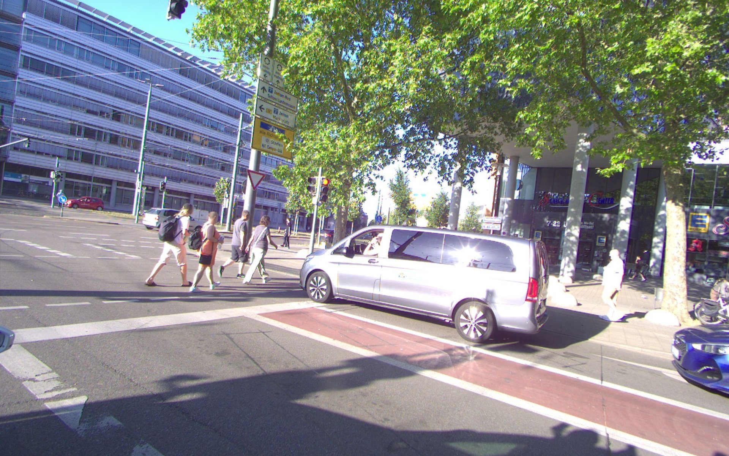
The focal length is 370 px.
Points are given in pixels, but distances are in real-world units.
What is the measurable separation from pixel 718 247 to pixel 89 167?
74.6 meters

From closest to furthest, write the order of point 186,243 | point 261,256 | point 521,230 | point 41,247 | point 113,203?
point 186,243
point 261,256
point 41,247
point 521,230
point 113,203

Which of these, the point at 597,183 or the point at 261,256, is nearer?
the point at 261,256

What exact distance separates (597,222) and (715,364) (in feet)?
98.0

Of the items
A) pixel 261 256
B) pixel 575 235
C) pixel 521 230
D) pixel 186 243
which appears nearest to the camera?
pixel 186 243

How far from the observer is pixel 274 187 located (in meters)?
79.7

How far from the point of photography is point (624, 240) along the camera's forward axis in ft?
89.1

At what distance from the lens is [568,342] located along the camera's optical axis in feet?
24.3

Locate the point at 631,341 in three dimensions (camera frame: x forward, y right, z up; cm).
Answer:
(785, 555, -209)

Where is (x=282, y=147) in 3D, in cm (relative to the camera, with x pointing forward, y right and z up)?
(1542, -346, 359)

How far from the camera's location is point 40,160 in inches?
1878

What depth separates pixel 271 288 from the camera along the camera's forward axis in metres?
9.34

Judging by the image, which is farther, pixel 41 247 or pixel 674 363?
pixel 41 247

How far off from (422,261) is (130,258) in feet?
30.0

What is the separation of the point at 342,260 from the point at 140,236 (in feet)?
51.5

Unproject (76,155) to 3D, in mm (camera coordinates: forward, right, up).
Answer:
(50689, -39195, 10749)

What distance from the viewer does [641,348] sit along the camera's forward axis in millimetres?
7427

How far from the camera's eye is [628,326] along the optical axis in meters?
9.29

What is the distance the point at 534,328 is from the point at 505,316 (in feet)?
1.52

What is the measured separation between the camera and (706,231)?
30848 mm

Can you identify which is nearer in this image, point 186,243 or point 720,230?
point 186,243

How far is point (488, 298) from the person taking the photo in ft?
20.9

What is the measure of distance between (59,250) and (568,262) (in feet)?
80.1
